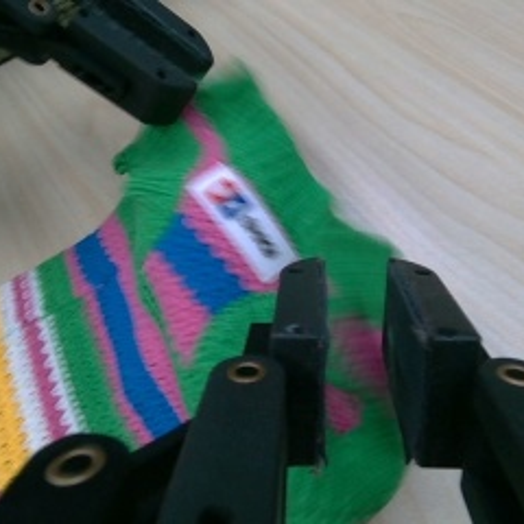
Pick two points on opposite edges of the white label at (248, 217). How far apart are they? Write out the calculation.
True size ≈ 1.5 cm
Edge pixels: (227, 235), (262, 206)
Size in pixels = sqrt((262 - 227)^2 + (235 - 206)^2) = 45 px
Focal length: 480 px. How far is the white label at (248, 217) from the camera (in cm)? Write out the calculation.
Distance = focal length * true size / size in pixels = 480 * 1.5 / 45 = 16.0 cm
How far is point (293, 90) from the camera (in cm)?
24.8
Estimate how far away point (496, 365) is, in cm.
7.2
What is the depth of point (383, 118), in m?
0.228
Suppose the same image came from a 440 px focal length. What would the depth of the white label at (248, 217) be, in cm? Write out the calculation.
Distance = focal length * true size / size in pixels = 440 * 1.5 / 45 = 14.7 cm
